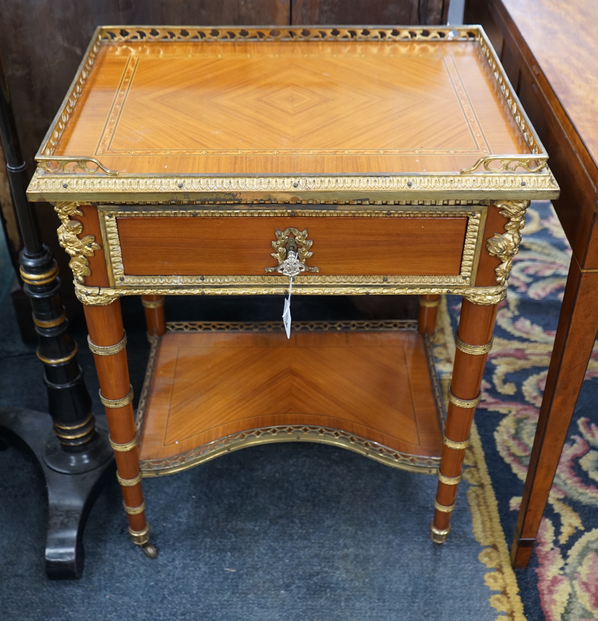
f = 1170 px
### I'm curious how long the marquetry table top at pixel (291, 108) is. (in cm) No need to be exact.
49 centimetres.

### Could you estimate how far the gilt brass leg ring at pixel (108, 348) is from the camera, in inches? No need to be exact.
50 inches.

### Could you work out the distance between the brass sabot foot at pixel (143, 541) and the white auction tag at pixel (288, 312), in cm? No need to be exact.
40 centimetres.

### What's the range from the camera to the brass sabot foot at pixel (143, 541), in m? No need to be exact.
1.44 metres.

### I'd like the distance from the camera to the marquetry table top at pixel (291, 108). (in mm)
1259 millimetres.

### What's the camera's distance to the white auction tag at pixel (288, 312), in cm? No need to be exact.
123 centimetres.

